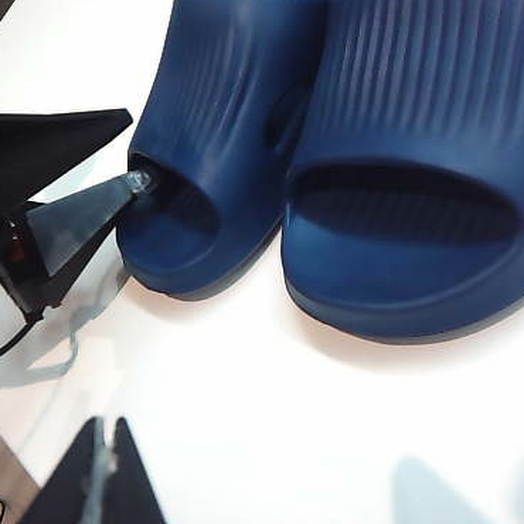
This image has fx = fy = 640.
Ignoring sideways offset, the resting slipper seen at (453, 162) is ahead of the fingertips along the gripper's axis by 12.5 centimeters.
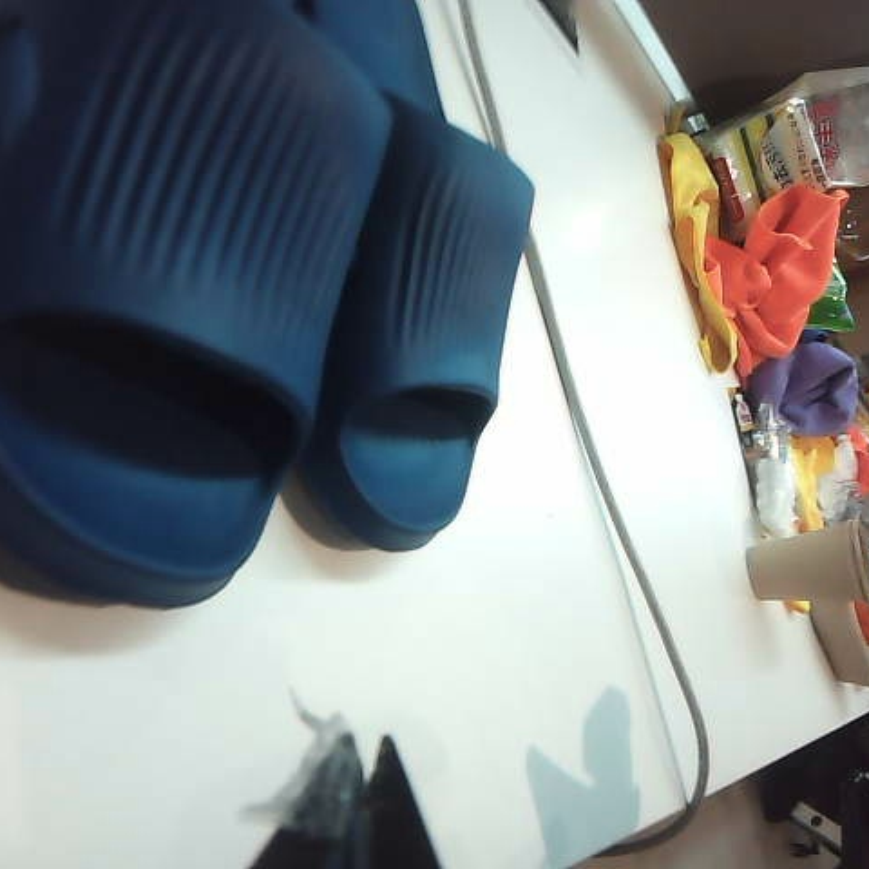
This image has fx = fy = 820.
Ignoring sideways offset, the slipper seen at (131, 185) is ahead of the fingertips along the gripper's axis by 12.9 centimeters.
